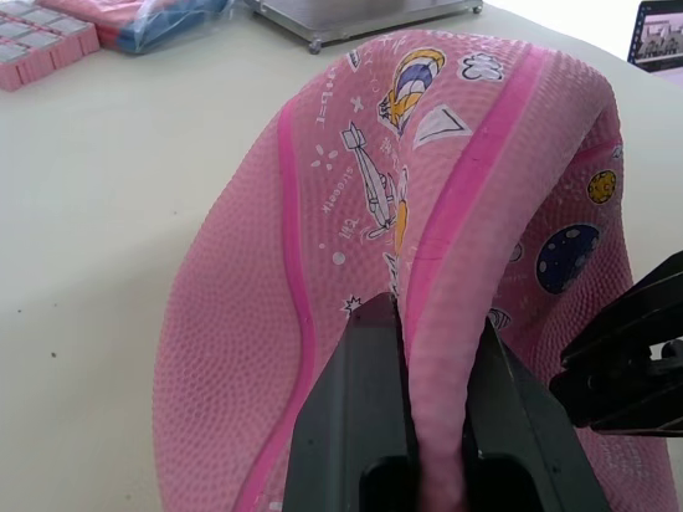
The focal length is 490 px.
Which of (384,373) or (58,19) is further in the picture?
(58,19)

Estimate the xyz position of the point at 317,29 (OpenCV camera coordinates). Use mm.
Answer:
(-22, -210, 454)

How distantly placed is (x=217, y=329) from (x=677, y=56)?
0.97 m

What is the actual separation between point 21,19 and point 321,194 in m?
0.41

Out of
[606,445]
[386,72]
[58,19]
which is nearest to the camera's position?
[386,72]

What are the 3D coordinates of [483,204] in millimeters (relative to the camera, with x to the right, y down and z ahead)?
(19, -7, 66)

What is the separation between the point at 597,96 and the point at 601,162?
0.04 meters

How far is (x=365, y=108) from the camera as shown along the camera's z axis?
0.11 meters

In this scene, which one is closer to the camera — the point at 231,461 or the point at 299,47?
the point at 231,461

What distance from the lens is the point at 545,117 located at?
7.3 centimetres

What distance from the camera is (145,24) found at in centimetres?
40.7

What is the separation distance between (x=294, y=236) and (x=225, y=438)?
52mm

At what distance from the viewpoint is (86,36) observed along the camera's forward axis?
40.1 cm

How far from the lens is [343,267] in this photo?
123 mm

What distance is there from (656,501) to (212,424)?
0.397 ft

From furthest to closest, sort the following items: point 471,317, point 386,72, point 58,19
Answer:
point 58,19 → point 386,72 → point 471,317

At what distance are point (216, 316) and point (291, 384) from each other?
1.12 inches

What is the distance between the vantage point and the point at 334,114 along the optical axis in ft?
0.39

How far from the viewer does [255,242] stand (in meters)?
0.13

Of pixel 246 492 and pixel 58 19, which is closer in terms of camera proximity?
pixel 246 492

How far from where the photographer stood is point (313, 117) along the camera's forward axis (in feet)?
0.40

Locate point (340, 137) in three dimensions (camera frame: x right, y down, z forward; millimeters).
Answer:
(0, -29, 119)

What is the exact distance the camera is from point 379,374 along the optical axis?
0.07m
